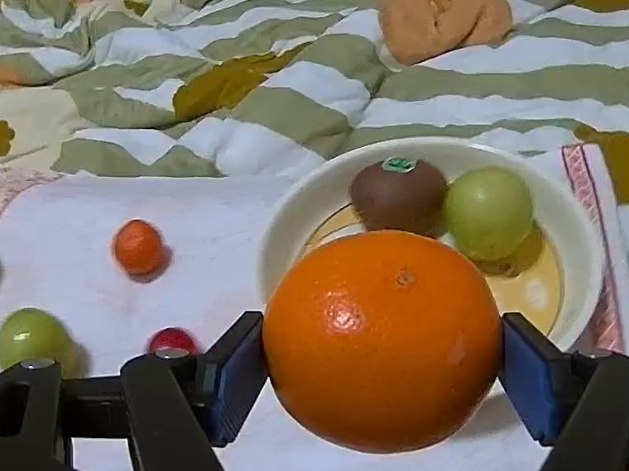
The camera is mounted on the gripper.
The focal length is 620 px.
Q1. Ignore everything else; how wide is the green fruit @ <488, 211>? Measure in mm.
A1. 54 millimetres

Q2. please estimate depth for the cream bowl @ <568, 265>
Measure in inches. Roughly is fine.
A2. 14 inches

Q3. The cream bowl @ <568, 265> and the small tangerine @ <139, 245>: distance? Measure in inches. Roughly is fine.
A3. 11 inches

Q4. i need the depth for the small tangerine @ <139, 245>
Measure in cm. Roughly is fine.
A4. 38 centimetres

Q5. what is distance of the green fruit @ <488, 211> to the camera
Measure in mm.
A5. 349 millimetres

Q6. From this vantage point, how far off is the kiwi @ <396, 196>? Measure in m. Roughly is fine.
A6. 0.37 metres

